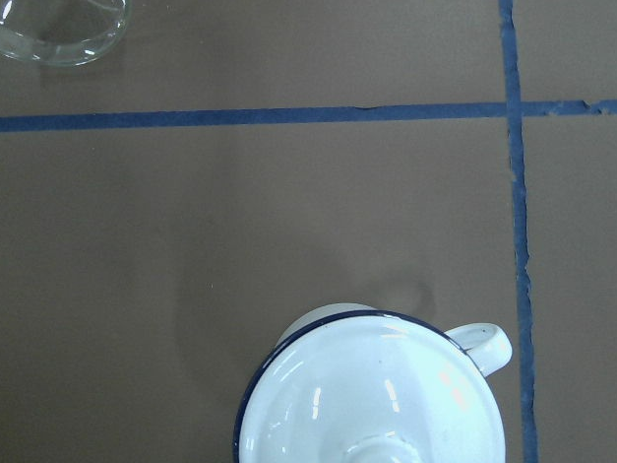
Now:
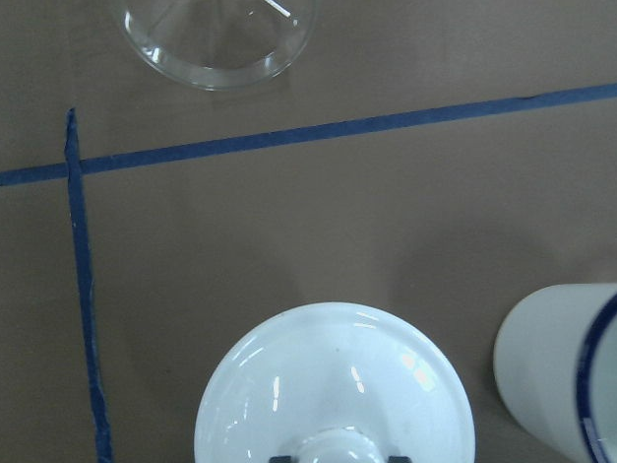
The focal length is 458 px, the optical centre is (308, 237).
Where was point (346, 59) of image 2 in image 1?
[185, 47]
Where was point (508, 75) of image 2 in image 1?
[349, 83]
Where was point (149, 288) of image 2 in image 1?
out of view
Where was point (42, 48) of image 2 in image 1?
out of view
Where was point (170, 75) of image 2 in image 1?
[3, 43]
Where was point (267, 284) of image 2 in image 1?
[71, 266]
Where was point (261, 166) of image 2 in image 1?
[81, 148]
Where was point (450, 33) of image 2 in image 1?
[296, 31]
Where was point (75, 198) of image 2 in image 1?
out of view
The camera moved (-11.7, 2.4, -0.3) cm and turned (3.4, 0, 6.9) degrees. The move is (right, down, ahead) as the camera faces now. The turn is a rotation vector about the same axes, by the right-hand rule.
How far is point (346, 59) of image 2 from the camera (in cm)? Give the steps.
Match in image 1: (185, 47)
Lens distortion: small
Without the rotation = (185, 47) rotated by (-3.4, 0, -6.9) degrees = (168, 94)
Disparity in x = 168 - 346 = -178 px
Pixels from centre = 168 - 308 = -140 px
Depth = (focal length * move right - pixels from centre * move ahead) / disparity = (458 * (-11.7) - (-140) * (-0.3)) / (-178) = (-5358.6 - 42) / (-178) = -5400.6 / (-178) = 30.3 cm
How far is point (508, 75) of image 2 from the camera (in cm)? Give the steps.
Match in image 1: (349, 83)
Lens distortion: small
Without the rotation = (349, 83) rotated by (-3.4, 0, -6.9) degrees = (331, 109)
Disparity in x = 331 - 508 = -177 px
Pixels from centre = 331 - 308 = 23 px
Depth = (focal length * move right - pixels from centre * move ahead) / disparity = (458 * (-11.7) - 23 * (-0.3)) / (-177) = (-5358.6 - (-6.9)) / (-177) = -5351.7 / (-177) = 30.2 cm
